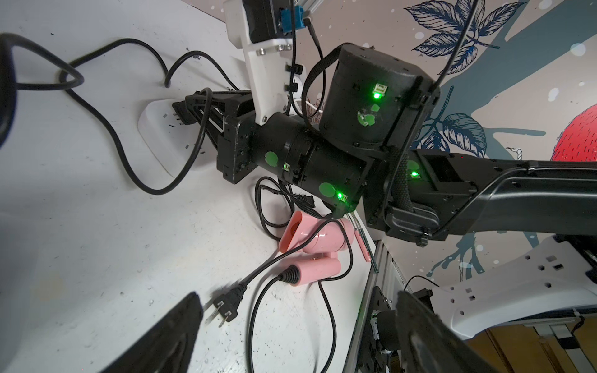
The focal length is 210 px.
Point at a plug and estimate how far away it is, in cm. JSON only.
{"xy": [227, 302], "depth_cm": 22.4}
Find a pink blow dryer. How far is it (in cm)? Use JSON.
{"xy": [316, 268], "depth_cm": 33.9}
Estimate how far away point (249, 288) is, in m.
0.27
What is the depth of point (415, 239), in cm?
18.4
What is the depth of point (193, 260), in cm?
23.5
